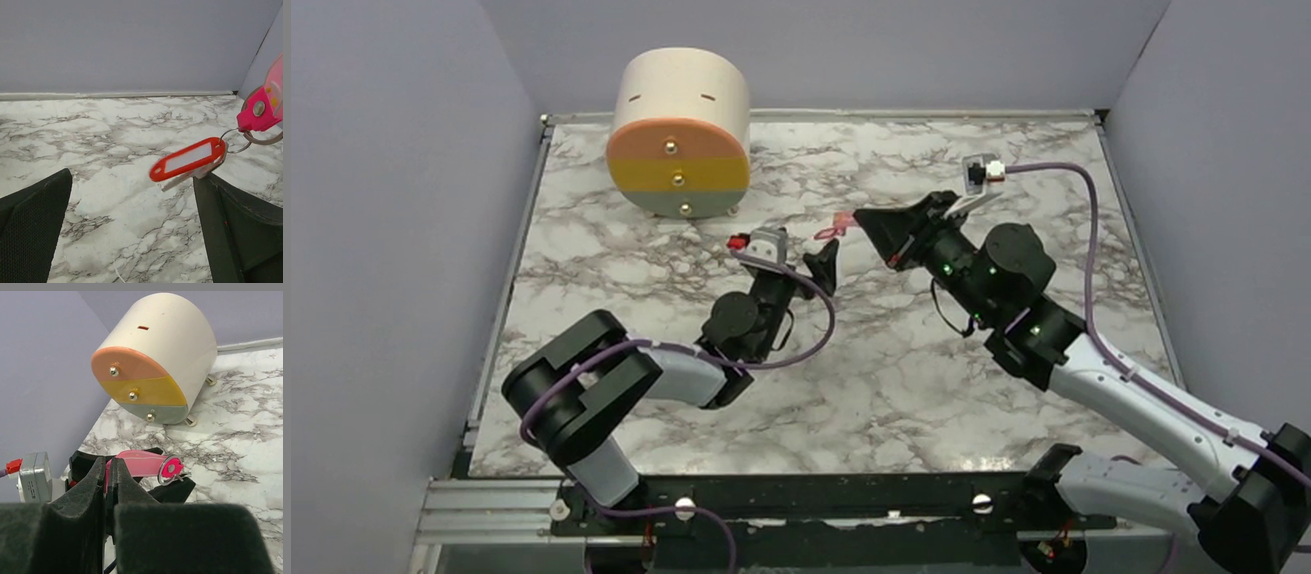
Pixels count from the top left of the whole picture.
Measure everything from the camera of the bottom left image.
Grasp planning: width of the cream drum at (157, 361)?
22 cm.

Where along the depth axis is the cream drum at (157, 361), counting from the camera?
40 cm.

